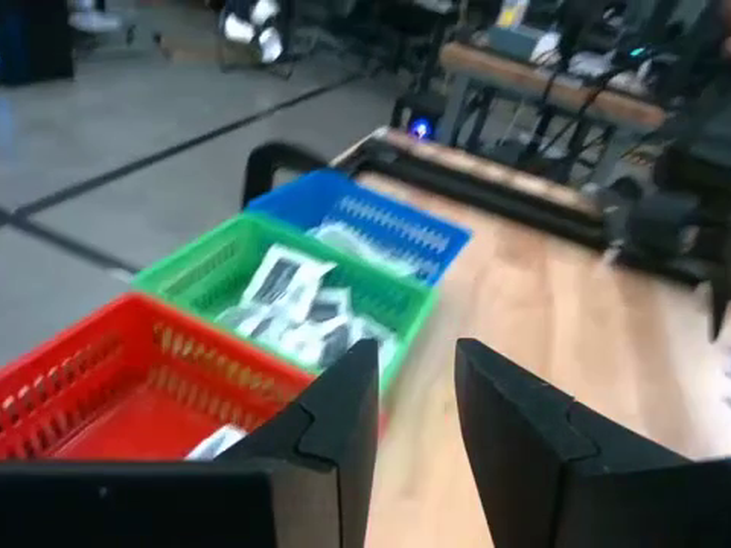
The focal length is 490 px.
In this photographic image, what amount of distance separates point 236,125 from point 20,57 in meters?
1.223

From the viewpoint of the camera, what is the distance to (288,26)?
12.906ft

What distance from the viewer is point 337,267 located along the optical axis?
1.126 ft

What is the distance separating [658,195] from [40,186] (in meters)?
2.313

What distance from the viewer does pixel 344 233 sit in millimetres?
431

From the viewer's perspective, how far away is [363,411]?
7.4 cm

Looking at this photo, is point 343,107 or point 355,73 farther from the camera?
point 355,73

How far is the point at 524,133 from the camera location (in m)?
3.263

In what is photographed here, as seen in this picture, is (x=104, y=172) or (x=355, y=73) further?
(x=355, y=73)

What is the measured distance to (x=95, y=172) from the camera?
7.342 feet

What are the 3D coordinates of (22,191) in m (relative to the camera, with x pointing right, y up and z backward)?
(-1.382, 0.334, -1.998)

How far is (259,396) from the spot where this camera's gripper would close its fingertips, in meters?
0.167

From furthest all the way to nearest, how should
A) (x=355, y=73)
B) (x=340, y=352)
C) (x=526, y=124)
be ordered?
(x=355, y=73) > (x=526, y=124) > (x=340, y=352)

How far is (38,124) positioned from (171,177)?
83.4 centimetres

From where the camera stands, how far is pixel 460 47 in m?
1.745

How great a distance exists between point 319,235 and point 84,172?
2209mm

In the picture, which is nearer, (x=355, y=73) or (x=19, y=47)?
(x=19, y=47)

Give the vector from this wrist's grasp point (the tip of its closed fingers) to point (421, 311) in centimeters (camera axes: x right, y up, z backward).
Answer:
(2.2, -0.3, -19.5)

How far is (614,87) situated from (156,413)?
72.95 inches

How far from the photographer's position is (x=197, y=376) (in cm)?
26.9

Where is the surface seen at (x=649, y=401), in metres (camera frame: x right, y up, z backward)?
(0.217, -0.097, -0.369)

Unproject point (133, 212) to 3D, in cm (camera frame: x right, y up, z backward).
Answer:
(-94.6, 25.1, -202.6)

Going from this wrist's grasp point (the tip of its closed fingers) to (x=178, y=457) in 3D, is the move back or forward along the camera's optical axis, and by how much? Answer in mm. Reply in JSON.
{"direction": "forward", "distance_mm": 142}

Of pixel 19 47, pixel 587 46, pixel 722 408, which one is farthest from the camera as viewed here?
pixel 19 47

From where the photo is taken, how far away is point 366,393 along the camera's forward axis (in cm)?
7.9

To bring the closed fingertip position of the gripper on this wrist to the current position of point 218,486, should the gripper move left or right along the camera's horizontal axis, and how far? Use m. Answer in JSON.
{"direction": "left", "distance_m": 0.023}

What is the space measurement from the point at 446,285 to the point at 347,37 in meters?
4.883
